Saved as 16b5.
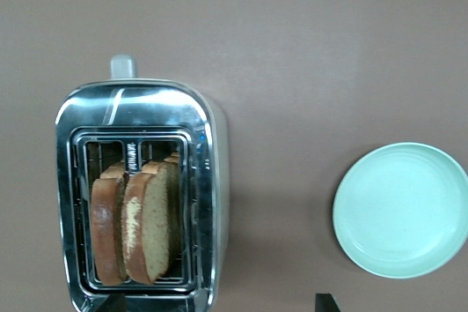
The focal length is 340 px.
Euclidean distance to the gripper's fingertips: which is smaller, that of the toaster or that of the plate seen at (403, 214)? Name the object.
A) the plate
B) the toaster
B)

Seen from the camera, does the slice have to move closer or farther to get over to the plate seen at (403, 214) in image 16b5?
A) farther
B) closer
A)

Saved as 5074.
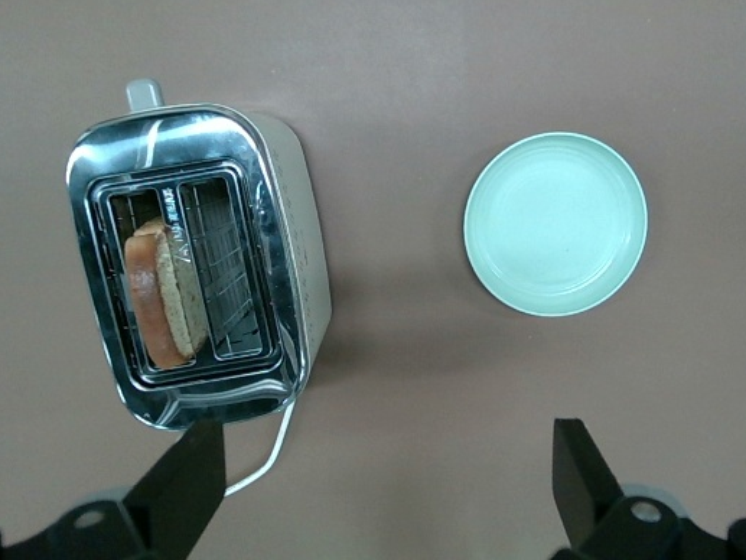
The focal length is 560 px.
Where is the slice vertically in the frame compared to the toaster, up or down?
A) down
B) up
A)

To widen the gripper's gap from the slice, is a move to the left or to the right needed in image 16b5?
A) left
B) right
B)

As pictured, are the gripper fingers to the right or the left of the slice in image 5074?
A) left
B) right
B)

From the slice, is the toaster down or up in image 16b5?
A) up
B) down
A)

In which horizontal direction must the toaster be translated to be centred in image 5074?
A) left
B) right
B)

